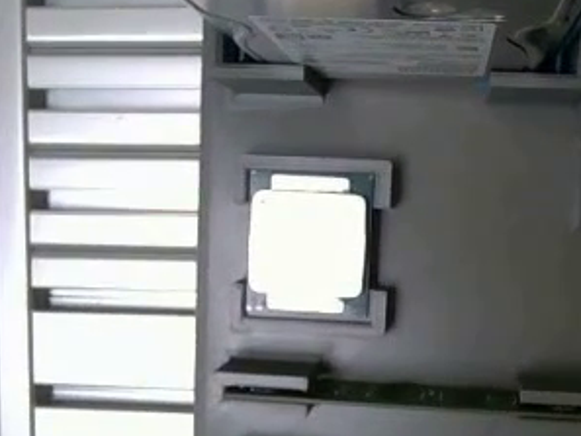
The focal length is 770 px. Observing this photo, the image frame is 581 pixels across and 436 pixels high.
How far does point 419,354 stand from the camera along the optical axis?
28.6 cm

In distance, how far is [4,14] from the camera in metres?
0.326

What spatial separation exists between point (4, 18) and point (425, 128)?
0.570 feet

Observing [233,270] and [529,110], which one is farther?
[233,270]

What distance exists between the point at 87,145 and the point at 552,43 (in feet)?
0.624

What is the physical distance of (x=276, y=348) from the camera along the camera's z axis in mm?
297

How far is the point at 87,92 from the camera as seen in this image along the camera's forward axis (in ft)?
1.055

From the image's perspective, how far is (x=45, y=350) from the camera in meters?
0.326

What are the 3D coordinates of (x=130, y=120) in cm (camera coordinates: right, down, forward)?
(-6.2, -3.8, 31.7)

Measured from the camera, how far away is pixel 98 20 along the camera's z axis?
31.9cm

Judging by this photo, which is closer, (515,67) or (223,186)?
(515,67)

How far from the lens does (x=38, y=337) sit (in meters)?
0.327

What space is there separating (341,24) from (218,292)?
0.136 metres

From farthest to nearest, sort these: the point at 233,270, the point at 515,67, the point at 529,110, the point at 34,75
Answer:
the point at 34,75 > the point at 233,270 > the point at 529,110 > the point at 515,67

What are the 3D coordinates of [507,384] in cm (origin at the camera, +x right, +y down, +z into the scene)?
(8.2, 6.3, 28.0)

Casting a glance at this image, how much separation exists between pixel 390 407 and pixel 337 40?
0.415ft

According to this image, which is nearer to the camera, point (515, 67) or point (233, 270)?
point (515, 67)

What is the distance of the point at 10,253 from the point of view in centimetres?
32.9

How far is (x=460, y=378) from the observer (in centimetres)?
28.3

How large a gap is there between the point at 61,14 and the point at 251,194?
109 mm

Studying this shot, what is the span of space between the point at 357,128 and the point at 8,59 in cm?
14.4

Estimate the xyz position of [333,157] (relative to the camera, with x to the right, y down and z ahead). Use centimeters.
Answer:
(1.6, -2.2, 28.1)

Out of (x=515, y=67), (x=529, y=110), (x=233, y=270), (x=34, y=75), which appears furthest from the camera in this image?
(x=34, y=75)
